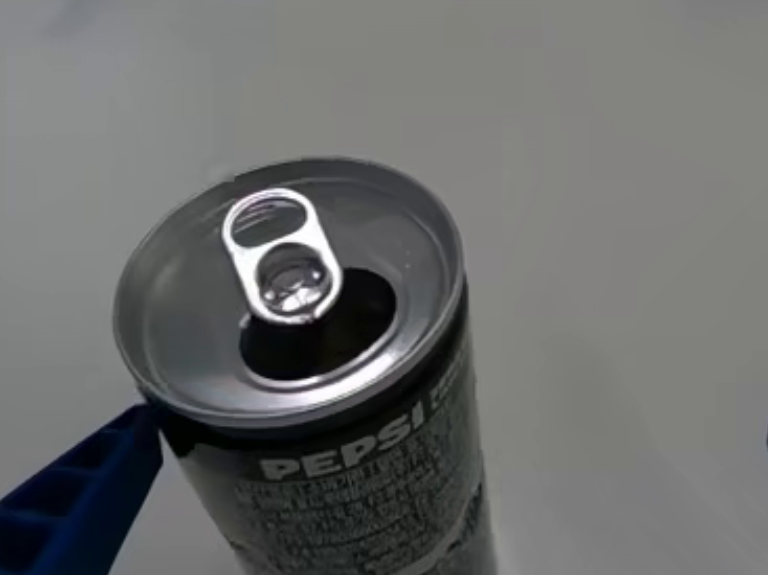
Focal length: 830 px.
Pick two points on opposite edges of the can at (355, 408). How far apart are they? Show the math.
Physical span ≈ 4.7 cm
Edges: (196, 492), (469, 349)
Span in the image = √((469 − 196)² + (492 − 349)²) = 308 px
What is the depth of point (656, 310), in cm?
24.0
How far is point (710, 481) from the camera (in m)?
0.199
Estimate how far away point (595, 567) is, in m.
0.185
